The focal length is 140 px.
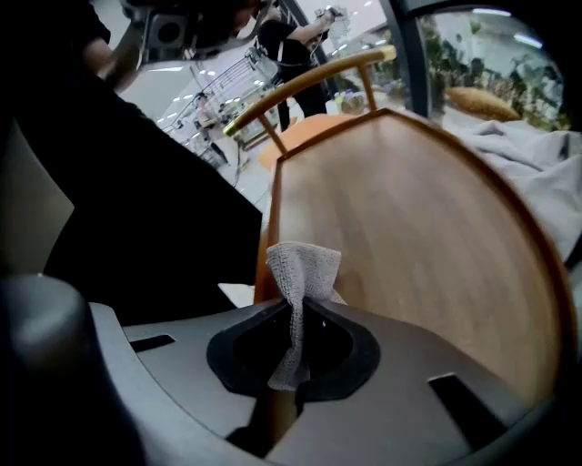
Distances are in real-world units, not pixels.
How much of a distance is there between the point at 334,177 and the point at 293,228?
3.75 inches

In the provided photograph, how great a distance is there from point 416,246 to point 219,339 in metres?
0.15

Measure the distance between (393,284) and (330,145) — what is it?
26.3 centimetres

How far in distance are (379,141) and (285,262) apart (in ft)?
0.77

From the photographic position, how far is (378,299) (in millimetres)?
92

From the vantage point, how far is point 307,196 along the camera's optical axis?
7.71 inches

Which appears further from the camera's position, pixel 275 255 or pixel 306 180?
pixel 306 180

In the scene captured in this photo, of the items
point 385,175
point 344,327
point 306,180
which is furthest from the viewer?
point 306,180

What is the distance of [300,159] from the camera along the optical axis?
0.27 m

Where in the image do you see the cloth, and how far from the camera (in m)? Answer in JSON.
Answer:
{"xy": [305, 268], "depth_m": 0.110}

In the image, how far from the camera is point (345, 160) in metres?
0.20

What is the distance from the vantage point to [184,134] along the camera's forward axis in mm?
2591

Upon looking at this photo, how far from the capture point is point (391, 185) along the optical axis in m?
0.14

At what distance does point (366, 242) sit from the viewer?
12.1cm

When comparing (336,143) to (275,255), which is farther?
(336,143)

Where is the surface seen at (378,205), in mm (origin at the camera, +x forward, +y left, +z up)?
(133, -86, 28)

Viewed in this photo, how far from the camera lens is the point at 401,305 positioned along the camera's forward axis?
81mm

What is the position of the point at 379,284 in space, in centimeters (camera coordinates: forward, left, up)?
(9.8, -6.6, -4.3)
